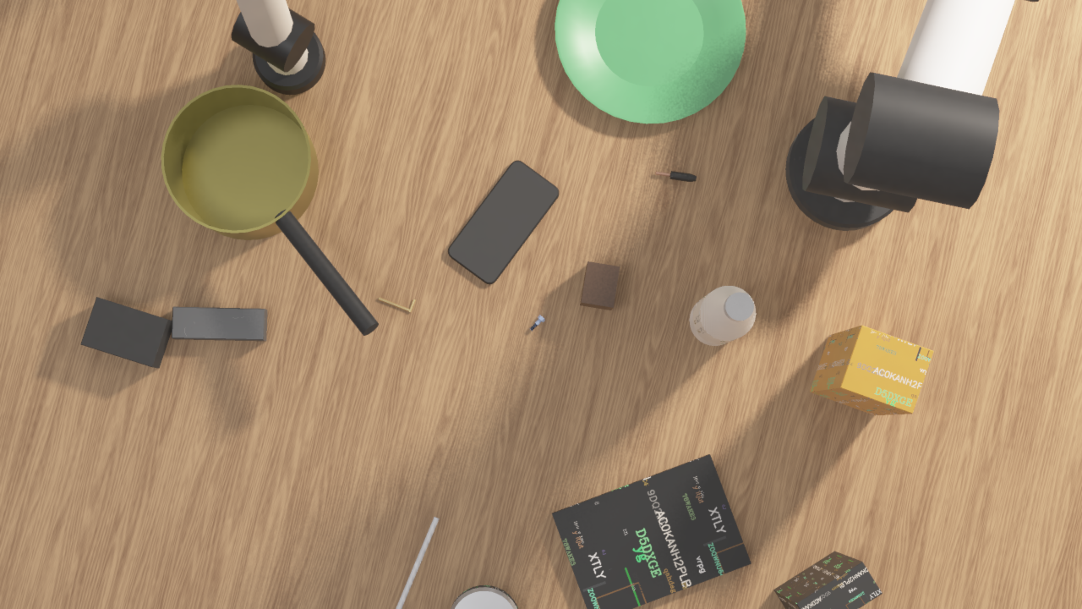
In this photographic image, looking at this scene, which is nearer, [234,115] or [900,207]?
[900,207]

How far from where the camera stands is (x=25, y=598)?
198.5 centimetres

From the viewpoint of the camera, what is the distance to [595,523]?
1.985 m

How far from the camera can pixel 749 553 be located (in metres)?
1.999

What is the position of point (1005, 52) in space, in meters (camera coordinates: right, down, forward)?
(0.559, -0.303, 2.048)

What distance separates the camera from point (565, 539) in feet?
6.508

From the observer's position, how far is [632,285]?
2.021 metres

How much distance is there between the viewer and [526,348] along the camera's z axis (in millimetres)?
2014

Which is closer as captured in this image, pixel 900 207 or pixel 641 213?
pixel 900 207

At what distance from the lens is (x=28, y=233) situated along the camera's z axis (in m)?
2.017

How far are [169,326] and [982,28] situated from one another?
3.187 feet

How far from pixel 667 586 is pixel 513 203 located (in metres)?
0.484

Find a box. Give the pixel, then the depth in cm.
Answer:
[830, 585], 183.4 cm

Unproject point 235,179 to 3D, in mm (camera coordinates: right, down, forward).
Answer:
(-363, -148, 2021)

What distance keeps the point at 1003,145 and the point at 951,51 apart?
43.0 cm

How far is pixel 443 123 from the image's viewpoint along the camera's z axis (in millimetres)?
2033

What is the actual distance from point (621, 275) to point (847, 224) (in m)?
0.271
